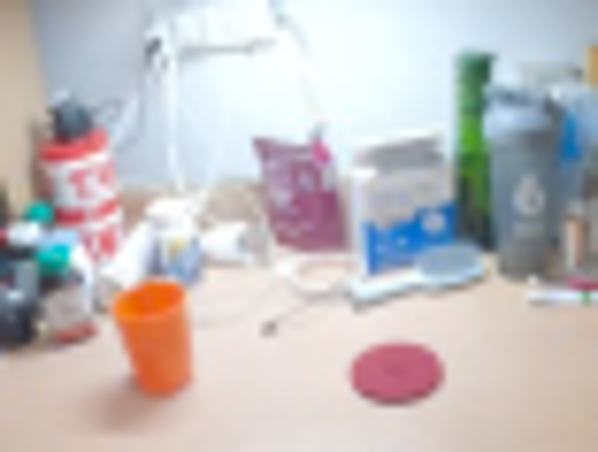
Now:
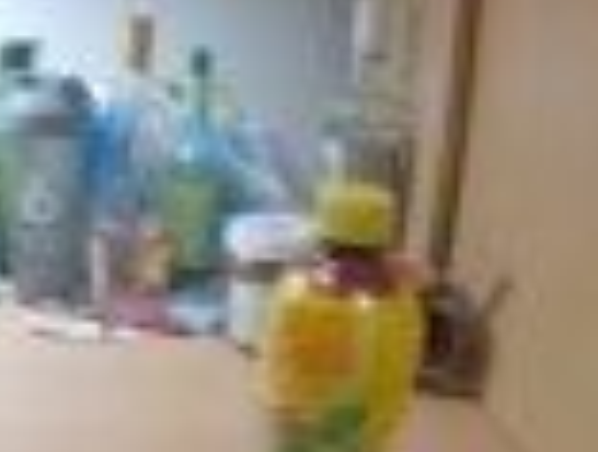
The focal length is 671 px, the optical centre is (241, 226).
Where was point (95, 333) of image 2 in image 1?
[578, 299]
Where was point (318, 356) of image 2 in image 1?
out of view
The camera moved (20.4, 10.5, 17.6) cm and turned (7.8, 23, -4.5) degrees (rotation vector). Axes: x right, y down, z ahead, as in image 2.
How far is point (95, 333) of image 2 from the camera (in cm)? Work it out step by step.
In image 1: (578, 299)
Lens distortion: too large to triangulate
Depth by eye: about 58.1 cm
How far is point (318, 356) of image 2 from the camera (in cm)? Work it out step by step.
In image 1: out of view, so can't triangulate
Depth by eye: about 25.8 cm
